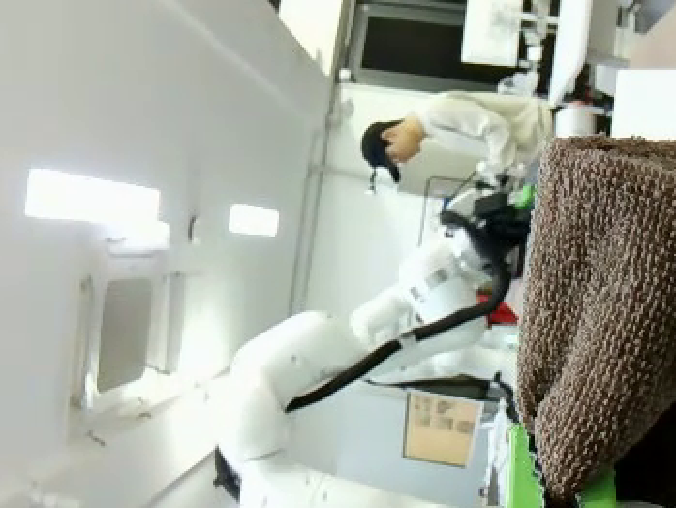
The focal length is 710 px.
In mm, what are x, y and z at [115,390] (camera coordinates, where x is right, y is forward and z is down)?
(-1038, 3131, 622)

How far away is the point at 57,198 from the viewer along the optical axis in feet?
8.46

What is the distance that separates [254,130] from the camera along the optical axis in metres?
4.54

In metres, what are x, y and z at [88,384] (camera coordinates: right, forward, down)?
(-1.065, 2.844, 0.544)

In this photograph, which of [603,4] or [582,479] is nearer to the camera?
[582,479]

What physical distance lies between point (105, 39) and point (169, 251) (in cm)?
118.2

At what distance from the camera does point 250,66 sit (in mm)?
4326

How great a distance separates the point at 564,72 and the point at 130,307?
7.277 ft

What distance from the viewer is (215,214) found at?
161.41 inches

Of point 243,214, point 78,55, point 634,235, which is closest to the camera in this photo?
point 634,235

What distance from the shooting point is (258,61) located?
4454 millimetres

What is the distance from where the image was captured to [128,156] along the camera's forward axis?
3086mm

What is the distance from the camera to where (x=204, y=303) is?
4.07 metres

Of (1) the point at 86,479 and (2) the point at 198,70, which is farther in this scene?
(2) the point at 198,70

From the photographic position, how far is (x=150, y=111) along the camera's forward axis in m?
3.20

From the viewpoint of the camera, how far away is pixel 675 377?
107mm

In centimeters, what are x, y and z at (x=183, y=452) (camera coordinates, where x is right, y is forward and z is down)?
(-90.3, 389.2, 112.6)

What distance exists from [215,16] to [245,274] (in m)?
1.70

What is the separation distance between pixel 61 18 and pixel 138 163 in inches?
34.52

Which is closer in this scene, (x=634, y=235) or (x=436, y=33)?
(x=634, y=235)

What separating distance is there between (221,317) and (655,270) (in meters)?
4.31

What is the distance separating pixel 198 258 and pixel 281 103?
154.4cm

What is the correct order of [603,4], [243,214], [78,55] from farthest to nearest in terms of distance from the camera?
[243,214] → [78,55] → [603,4]
